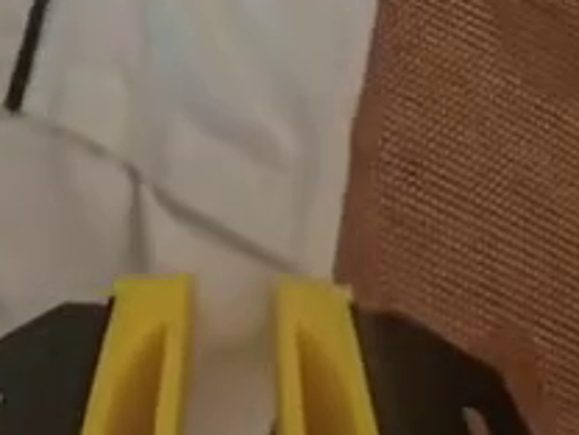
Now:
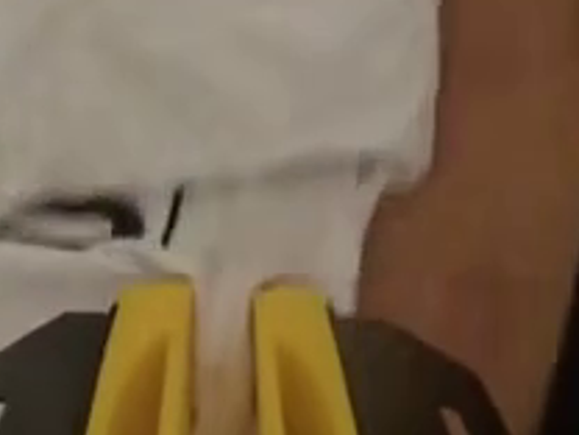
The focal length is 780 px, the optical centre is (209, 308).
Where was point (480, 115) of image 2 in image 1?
[528, 113]
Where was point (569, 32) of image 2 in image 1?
out of view
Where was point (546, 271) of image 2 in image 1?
out of view
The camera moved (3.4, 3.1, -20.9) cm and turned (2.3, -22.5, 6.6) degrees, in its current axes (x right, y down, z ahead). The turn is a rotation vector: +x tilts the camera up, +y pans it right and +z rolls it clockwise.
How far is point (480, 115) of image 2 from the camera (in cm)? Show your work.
In image 1: (528, 113)
Lens distortion: too large to triangulate
Depth by eye: about 38.8 cm
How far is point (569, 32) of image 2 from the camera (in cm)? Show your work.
In image 1: out of view, so can't triangulate
Depth by eye: about 36.8 cm
